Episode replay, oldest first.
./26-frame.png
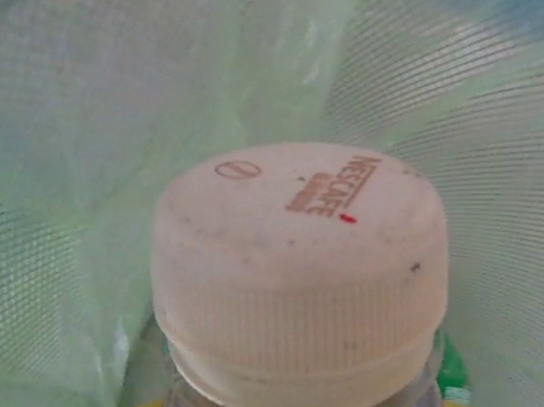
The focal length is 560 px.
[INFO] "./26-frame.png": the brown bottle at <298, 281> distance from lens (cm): 5.5
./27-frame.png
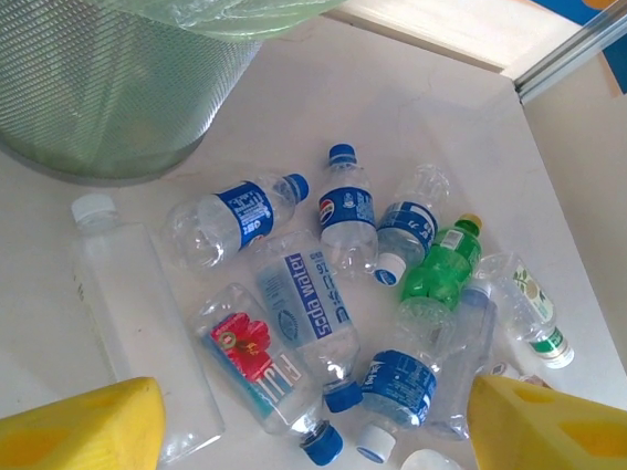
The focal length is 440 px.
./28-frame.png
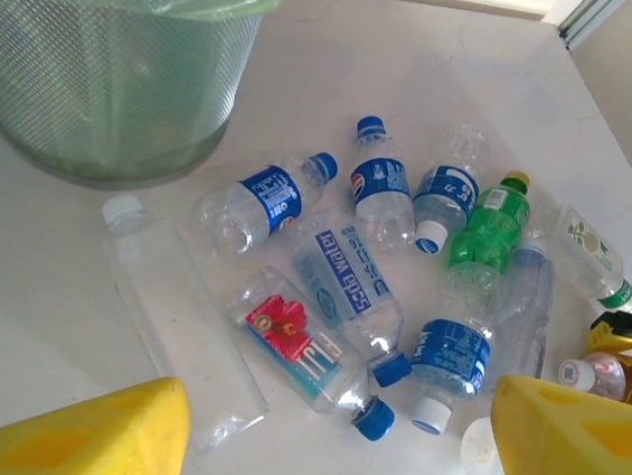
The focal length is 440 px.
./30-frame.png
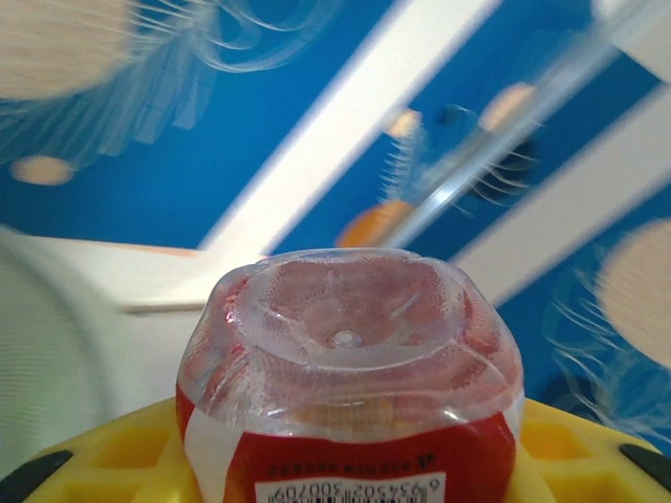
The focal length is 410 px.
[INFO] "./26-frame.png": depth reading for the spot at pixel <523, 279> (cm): 21.7
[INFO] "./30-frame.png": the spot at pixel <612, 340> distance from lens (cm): 65.1
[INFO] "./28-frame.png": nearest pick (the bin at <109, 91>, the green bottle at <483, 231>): bin
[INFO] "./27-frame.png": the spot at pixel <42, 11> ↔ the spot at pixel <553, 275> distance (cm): 69.8
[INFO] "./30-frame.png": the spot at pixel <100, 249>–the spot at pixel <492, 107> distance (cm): 63.2
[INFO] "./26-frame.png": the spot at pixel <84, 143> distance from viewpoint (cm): 14.1
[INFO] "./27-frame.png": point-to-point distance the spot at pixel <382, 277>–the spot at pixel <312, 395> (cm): 15.8
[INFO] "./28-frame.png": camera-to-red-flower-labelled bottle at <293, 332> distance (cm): 34.3
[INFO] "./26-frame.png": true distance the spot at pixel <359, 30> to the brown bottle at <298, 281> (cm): 12.2
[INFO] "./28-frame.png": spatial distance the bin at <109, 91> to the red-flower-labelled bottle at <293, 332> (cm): 21.1
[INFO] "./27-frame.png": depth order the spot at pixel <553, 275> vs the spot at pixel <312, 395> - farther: spot at pixel <553, 275>
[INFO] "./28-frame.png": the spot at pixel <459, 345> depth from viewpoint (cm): 37.4
